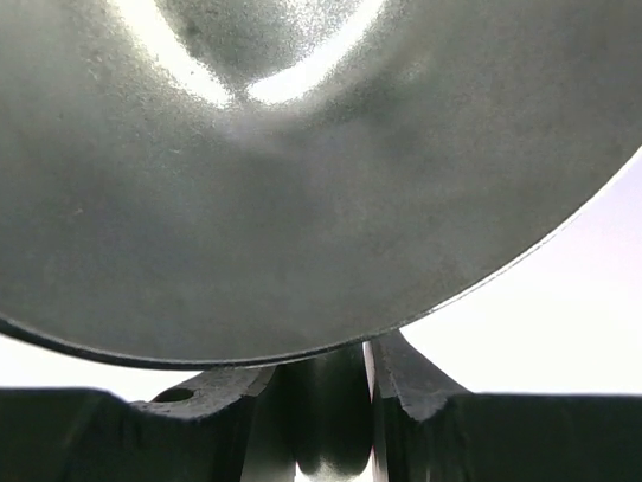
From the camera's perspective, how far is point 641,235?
0.438 metres

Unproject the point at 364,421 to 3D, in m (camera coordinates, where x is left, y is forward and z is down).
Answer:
(-0.010, 0.104, 0.041)

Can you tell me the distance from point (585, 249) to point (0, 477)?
0.533 meters

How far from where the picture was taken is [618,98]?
3.37 inches

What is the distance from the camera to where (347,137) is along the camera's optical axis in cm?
11.3

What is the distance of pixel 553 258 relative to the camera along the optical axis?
0.492 metres

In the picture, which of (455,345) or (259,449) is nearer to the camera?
(259,449)

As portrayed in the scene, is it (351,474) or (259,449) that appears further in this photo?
(351,474)

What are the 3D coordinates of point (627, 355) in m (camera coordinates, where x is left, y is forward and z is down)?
(-0.297, 0.427, 0.112)

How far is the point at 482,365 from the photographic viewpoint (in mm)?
523

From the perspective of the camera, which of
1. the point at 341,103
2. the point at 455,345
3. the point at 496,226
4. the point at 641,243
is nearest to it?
the point at 496,226

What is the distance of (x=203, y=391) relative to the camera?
0.076 metres

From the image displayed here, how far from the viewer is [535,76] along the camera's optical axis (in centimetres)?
9.5

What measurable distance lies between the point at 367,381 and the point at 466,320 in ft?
1.565

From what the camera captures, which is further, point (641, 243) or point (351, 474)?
point (641, 243)

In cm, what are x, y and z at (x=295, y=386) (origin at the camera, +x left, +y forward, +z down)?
(0.6, 10.4, 3.2)

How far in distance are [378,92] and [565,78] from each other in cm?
4.2

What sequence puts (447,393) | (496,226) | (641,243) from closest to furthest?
(447,393) → (496,226) → (641,243)

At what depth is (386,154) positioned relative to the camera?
0.361 ft

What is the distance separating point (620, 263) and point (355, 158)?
1.470 ft

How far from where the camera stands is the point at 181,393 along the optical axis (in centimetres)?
7.5

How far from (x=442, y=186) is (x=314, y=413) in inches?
2.28
